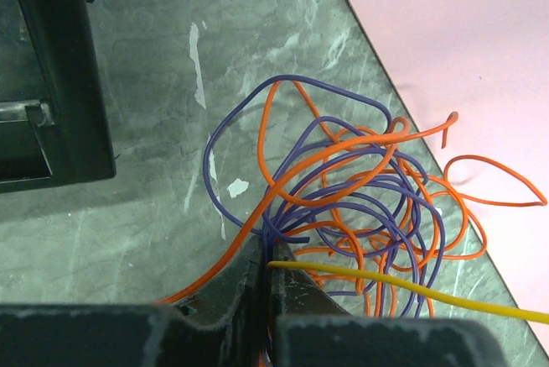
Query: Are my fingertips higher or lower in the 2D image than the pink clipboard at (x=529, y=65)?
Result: Lower
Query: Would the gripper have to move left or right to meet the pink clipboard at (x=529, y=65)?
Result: Right
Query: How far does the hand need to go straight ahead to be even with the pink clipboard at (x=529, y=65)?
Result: 12.1 cm
